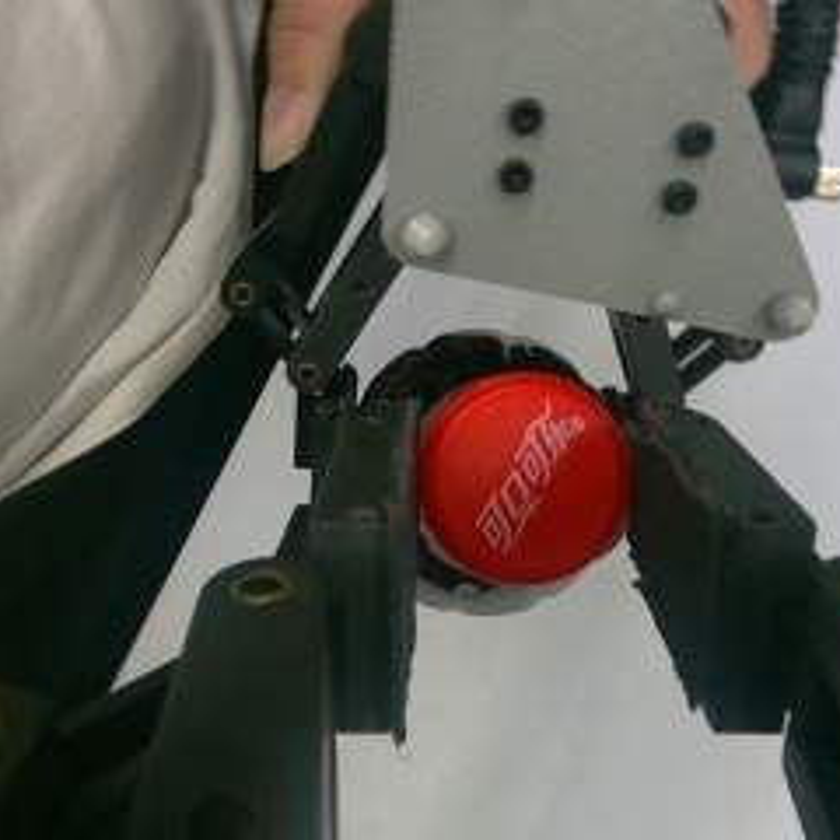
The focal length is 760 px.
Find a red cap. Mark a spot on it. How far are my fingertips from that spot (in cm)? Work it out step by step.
Where the fingertips would meet: at (517, 463), depth ≈ 11.2 cm
Red cap: at (523, 474), depth ≈ 9.7 cm
Ahead = object depth - fingertip depth = 9.7 - 11.2 = -1.5 cm
Right of the fingertips ≈ 0.0 cm
Down from the fingertips ≈ 0.0 cm
Straight-line distance = √(ahead² + right² + down²) = √((-1.5)² + 0.0² + 0.0²) = 1.5 cm
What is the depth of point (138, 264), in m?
0.33
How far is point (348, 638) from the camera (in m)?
0.07
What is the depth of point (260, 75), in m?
0.38
